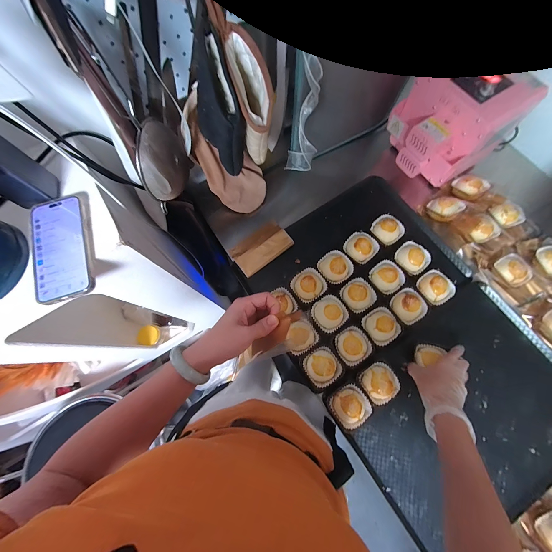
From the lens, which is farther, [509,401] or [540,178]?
[540,178]

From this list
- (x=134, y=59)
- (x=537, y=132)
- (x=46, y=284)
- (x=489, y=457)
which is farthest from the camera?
(x=537, y=132)

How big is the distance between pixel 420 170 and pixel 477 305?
335 millimetres

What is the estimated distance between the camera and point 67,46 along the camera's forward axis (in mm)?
263

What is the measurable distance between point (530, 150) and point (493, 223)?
0.35m

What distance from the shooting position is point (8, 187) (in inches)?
14.71

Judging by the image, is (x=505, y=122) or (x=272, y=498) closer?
(x=272, y=498)

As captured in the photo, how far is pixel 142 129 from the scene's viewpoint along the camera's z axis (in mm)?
432

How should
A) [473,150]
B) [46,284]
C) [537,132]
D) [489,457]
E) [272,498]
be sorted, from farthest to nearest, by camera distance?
1. [537,132]
2. [473,150]
3. [489,457]
4. [46,284]
5. [272,498]

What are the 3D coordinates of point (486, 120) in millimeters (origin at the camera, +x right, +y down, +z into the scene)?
(403, -296, 483)

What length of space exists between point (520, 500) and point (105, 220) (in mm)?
887

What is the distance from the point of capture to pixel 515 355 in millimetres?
513

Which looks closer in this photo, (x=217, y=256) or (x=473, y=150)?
(x=473, y=150)

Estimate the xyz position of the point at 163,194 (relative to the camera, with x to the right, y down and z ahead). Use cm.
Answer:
(-21.6, -15.6, 49.3)

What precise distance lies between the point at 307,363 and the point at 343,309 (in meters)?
0.13

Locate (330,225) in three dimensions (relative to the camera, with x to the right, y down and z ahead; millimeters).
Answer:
(137, -125, 631)

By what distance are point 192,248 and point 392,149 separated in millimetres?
668

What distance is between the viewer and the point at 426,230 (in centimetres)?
61.6

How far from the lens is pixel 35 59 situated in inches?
15.04

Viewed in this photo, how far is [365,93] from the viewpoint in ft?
2.07

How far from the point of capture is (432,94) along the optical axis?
53.4 centimetres

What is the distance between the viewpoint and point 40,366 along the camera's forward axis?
2.584ft

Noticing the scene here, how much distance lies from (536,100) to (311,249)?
0.52 meters
